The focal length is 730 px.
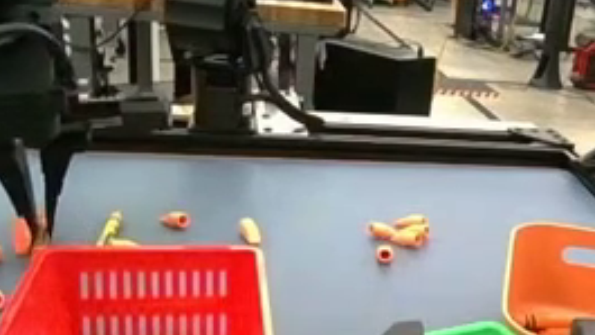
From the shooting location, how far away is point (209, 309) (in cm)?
40.6

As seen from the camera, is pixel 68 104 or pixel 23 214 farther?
pixel 23 214

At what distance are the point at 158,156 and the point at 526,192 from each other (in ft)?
1.179

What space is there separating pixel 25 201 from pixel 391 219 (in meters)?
0.273

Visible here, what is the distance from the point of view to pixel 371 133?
0.805 meters

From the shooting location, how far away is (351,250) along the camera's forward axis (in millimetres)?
547

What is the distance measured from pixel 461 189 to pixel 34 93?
390 mm

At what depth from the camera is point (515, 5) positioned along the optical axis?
5.027m

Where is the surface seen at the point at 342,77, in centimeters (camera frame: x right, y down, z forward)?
(15.5, -28.3, 238.9)

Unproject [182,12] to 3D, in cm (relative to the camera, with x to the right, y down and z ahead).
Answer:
(-9.6, -13.5, 69.3)

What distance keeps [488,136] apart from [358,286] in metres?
0.392

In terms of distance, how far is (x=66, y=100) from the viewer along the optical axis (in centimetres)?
46.3

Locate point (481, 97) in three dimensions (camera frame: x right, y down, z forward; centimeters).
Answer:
(119.1, -44.7, 462.4)

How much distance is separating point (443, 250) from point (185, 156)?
0.298 m

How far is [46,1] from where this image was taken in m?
0.488

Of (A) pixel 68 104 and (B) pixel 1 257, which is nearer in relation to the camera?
(A) pixel 68 104

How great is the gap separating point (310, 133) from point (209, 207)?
196 mm

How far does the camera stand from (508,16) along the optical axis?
503.6 cm

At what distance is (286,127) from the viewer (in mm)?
790

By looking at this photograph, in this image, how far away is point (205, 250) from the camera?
401mm
